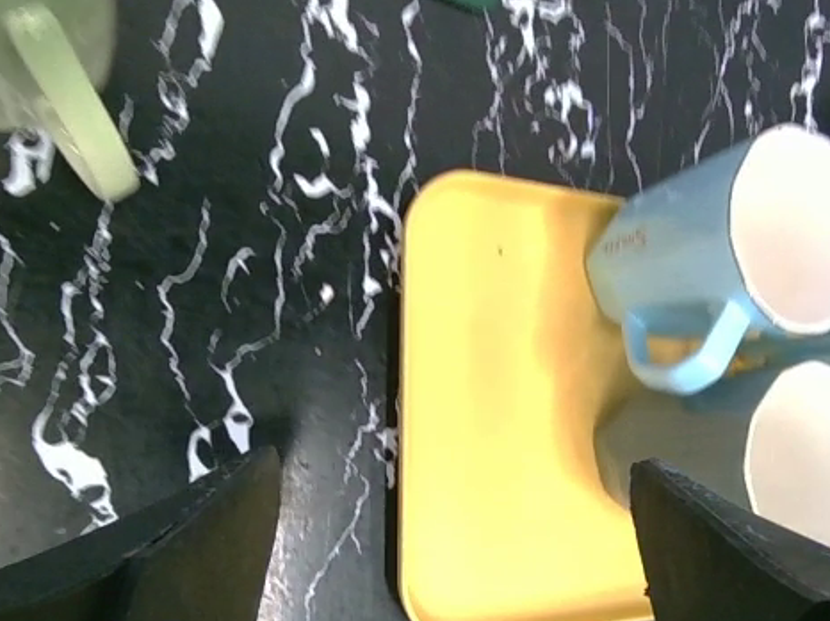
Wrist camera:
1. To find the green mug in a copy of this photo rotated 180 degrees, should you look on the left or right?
right
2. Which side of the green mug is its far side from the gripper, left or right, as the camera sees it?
left
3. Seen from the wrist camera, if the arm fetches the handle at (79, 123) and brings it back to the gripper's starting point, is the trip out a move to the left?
yes
